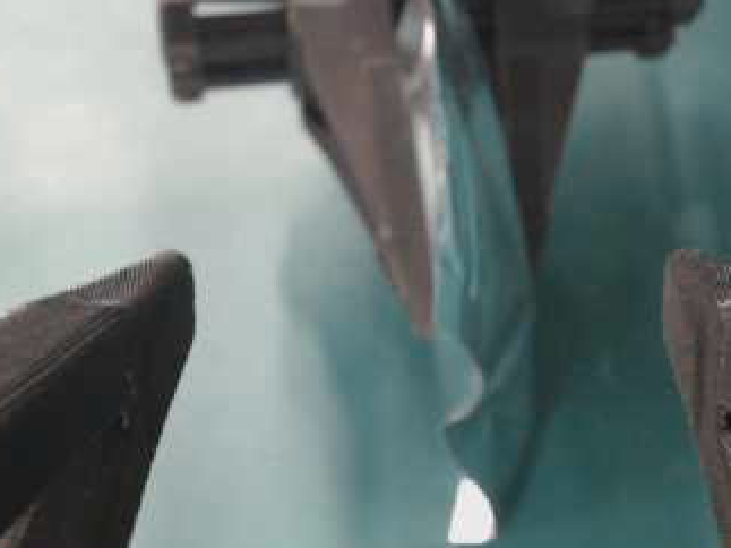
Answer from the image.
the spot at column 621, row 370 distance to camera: 17 inches
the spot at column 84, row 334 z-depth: 5 inches
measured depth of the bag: 11 inches
